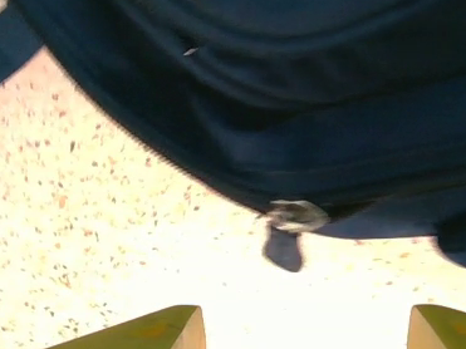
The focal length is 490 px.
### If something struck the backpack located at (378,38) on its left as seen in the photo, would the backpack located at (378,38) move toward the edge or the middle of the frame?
The edge

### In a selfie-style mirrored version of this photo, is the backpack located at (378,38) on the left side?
Yes

